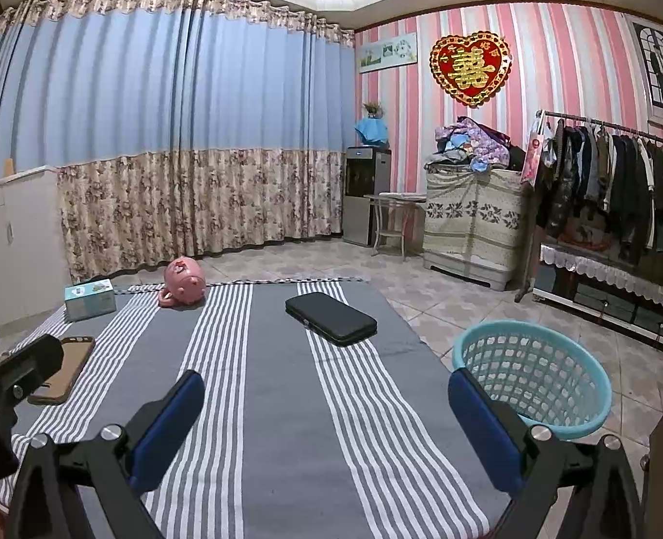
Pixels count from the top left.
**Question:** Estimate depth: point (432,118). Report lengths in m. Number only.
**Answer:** 2.51

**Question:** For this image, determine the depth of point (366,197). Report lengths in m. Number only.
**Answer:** 2.88

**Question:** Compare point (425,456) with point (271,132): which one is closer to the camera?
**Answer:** point (425,456)

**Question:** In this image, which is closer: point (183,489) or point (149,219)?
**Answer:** point (183,489)

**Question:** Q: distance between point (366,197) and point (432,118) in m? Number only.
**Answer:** 1.05

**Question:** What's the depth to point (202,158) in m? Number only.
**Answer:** 2.25

